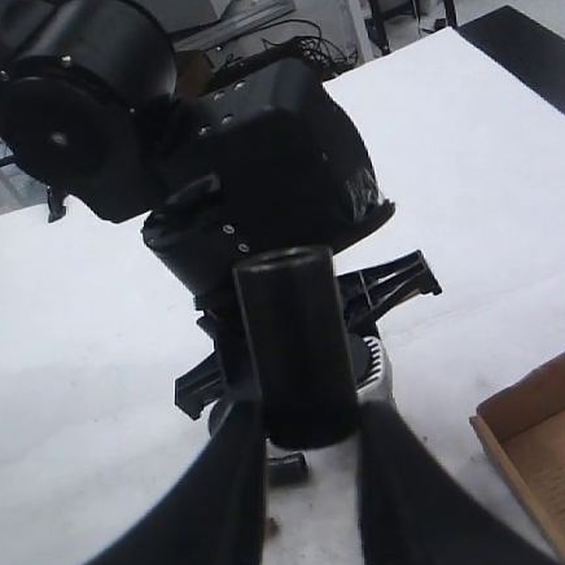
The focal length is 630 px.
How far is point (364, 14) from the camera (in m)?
2.117
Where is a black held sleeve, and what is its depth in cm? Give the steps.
Location: (287, 337)
Edges: (280, 251), (319, 448)
Size in the image = √((319 − 280)² + (448 − 251)²) = 201 px
Physical size ≈ 3.6 cm
Distance = focal length × physical size / size in the image = 630 × 3.6 / 201 = 11.3 cm
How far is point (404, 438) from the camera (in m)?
0.099
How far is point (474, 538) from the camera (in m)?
0.074
